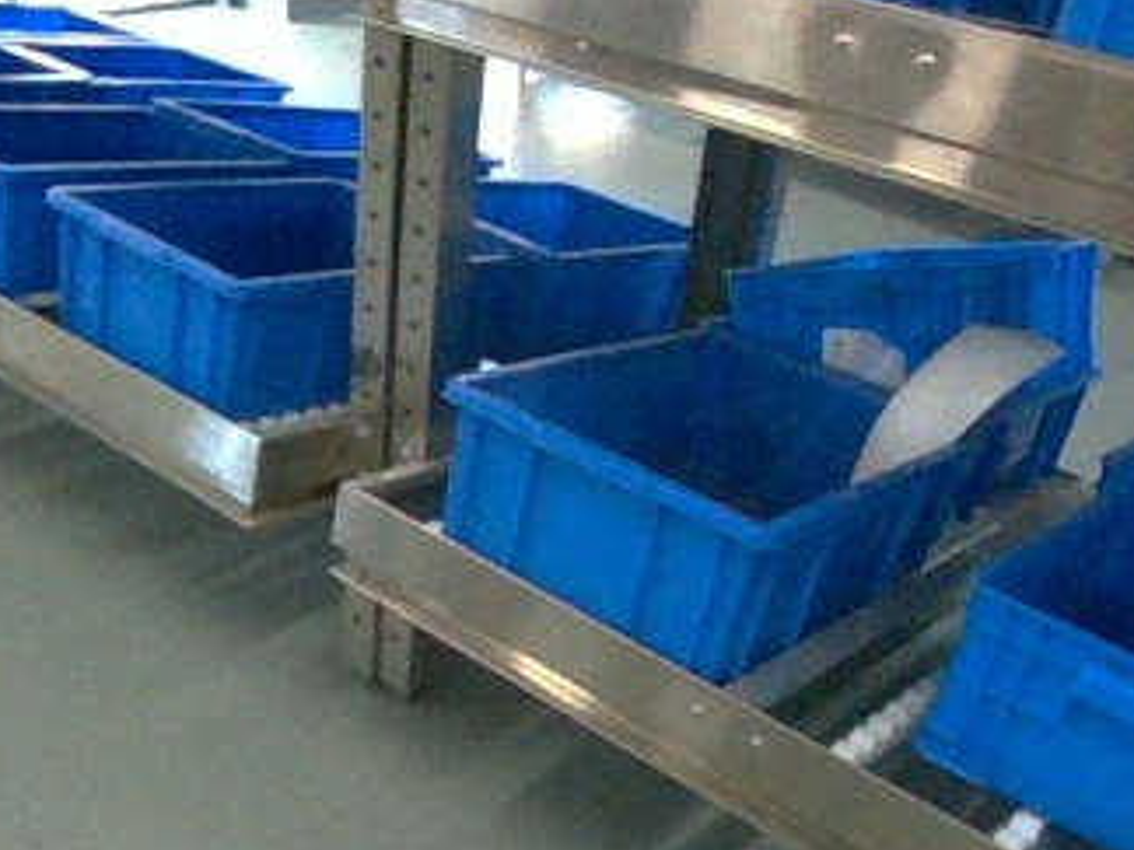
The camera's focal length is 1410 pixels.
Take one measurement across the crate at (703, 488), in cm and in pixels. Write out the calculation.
Real size ≈ 44.9 cm
Edges: (488, 373), (886, 586)
Apparent size = √((886 − 488)² + (586 − 373)²) = 451 px
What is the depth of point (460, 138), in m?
1.325
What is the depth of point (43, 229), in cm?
176.0
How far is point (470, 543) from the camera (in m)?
1.331
